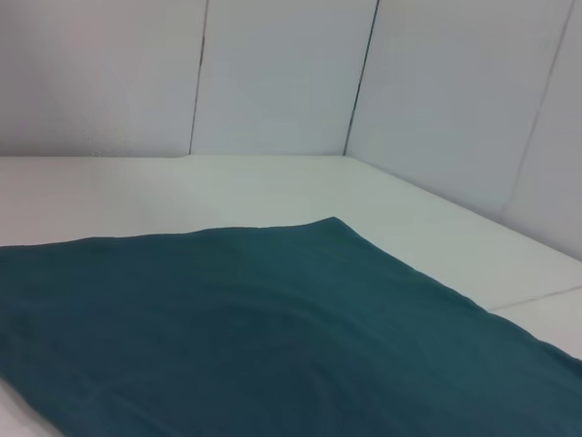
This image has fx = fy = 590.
Camera distance of the spot at [456, 45]?
Depth: 1.054 m.
quick check: the spot at [164, 275] or the spot at [295, 350] closer to cam?
The spot at [295, 350] is nearer.
What depth does the camera see the spot at [481, 198] at?
1.045 m, roughly.
